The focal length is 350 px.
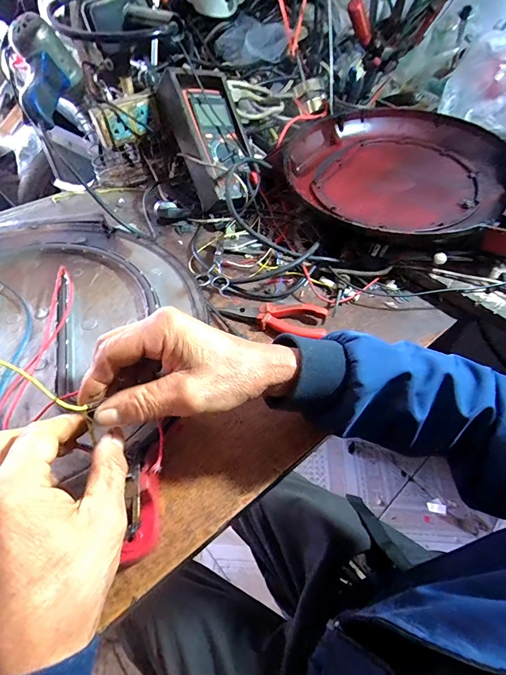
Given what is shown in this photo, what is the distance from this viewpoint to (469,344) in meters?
0.461

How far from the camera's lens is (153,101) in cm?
56.8

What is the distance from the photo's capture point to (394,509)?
3.497 ft

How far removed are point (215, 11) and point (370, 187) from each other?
602mm

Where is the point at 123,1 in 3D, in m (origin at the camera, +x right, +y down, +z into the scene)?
(-0.184, -0.478, 0.496)

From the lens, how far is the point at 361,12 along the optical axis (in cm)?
69.0

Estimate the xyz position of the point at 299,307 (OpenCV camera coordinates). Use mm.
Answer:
(60, -39, 452)

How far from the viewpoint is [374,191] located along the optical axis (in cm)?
57.7

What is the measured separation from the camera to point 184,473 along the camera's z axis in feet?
1.130

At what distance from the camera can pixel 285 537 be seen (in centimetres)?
59.0

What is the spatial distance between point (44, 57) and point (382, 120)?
1.757ft

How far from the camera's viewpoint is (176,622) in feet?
1.592

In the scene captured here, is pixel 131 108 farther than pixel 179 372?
Yes

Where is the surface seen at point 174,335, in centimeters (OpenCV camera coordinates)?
(-5.2, -0.1, 23.1)

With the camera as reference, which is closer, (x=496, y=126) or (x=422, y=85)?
(x=496, y=126)

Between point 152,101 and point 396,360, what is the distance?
563 mm

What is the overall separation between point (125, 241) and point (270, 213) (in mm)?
243

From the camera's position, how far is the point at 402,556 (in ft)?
1.687

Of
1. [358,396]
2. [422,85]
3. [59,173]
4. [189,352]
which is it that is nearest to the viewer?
[189,352]

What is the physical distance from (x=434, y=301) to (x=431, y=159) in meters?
0.264

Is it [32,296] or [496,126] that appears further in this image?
[496,126]

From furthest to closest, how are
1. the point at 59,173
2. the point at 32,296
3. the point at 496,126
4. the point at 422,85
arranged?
the point at 59,173
the point at 422,85
the point at 496,126
the point at 32,296

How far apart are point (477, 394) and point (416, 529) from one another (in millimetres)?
953
